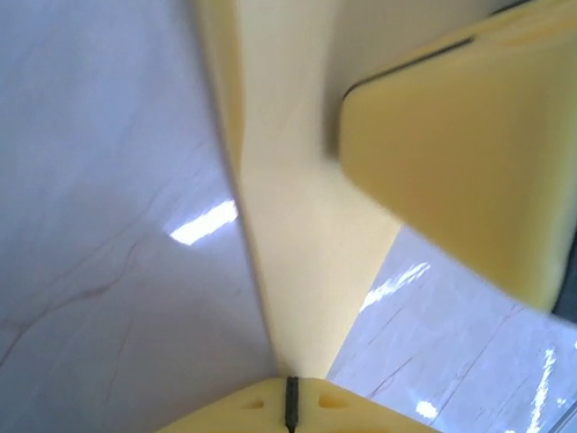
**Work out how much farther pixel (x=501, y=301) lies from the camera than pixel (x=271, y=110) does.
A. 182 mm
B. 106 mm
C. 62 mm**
C. 62 mm

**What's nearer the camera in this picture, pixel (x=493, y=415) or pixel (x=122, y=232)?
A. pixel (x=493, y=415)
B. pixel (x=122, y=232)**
B. pixel (x=122, y=232)

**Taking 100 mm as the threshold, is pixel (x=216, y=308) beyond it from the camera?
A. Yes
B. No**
B. No

